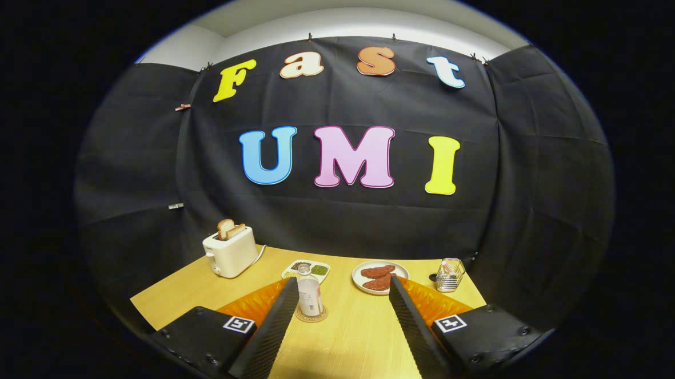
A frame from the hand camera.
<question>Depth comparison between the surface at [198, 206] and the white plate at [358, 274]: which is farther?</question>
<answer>surface at [198, 206]</answer>
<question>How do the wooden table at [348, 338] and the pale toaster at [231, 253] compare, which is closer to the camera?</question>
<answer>wooden table</answer>
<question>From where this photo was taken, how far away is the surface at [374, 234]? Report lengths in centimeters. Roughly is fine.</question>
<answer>80</answer>
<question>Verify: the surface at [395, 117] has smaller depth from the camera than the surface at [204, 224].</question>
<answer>yes</answer>
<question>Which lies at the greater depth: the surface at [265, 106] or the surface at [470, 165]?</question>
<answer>surface at [265, 106]</answer>
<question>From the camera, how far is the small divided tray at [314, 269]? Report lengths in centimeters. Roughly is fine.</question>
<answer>62</answer>
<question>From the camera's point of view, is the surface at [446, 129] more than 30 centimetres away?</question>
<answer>yes</answer>
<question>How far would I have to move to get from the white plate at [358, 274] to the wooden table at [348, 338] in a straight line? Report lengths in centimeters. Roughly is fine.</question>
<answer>30</answer>
